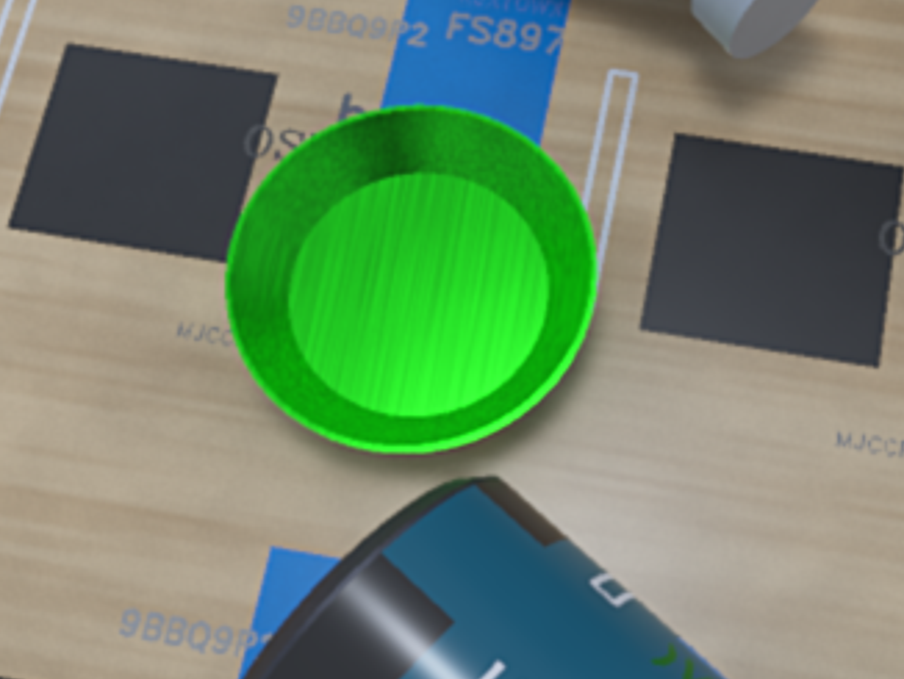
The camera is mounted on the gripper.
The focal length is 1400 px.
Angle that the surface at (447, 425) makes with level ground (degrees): 47
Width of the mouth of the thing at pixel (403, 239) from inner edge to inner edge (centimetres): 8.0
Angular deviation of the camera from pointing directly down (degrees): 21
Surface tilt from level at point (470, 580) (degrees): 28
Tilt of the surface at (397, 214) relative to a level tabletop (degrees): 0
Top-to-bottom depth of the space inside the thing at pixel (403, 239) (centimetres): 1.2
